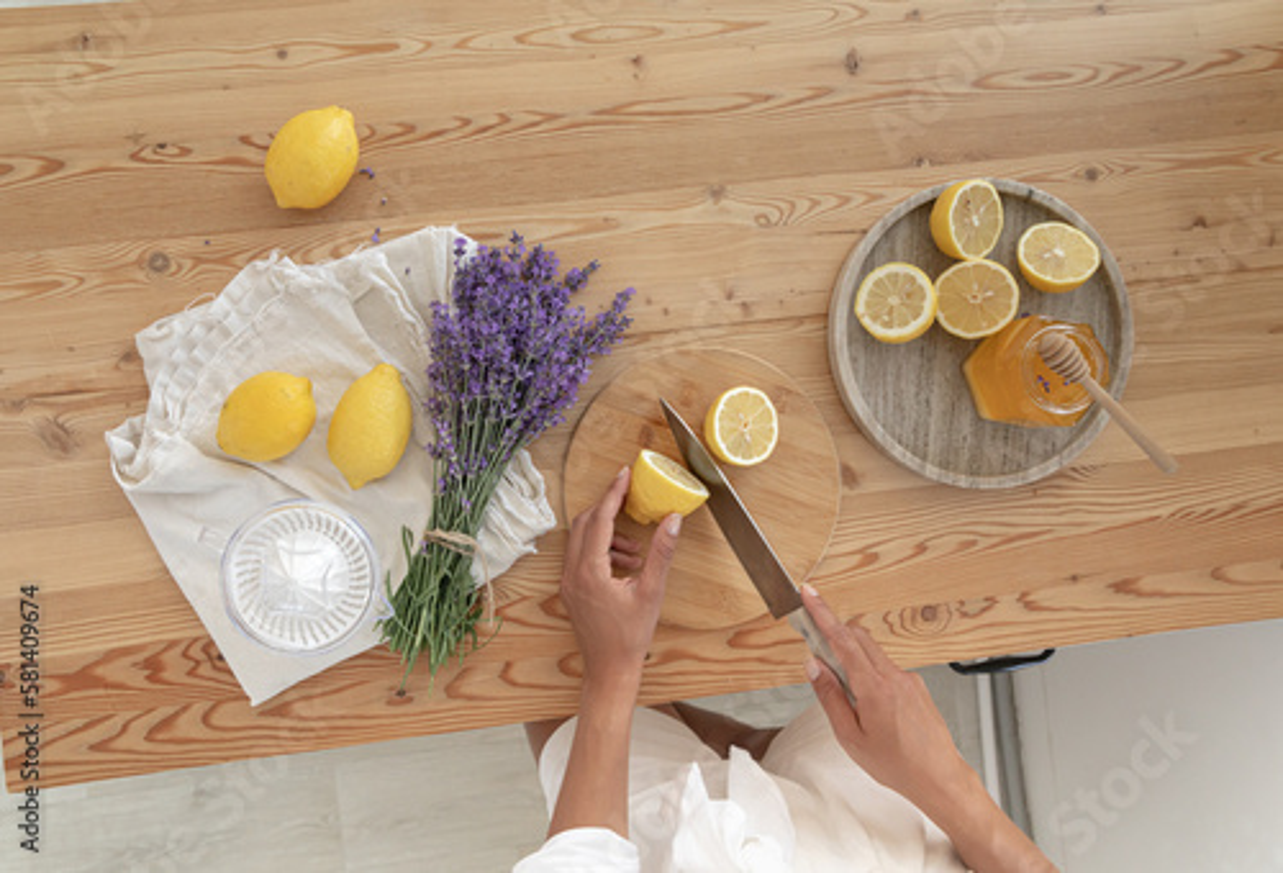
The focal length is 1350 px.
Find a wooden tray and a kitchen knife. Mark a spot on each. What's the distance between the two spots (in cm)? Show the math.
Wooden tray: at (932, 363), depth ≈ 110.9 cm
Kitchen knife: at (750, 545), depth ≈ 103.7 cm
Offset in the image plane ≈ 21.1 cm
Depth offset = 110.9 - 103.7 = 7.2 cm
Distance = √(offset in the image plane² + depth offset²) = √(21.1² + 7.2²) = 22.3 cm
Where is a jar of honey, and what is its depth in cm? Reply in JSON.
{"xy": [1030, 376], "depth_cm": 105.1}
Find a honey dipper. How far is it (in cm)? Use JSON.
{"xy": [1102, 396], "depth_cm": 102.0}
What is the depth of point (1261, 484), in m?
1.155
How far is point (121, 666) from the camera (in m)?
1.041
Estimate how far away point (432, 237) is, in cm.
105.7
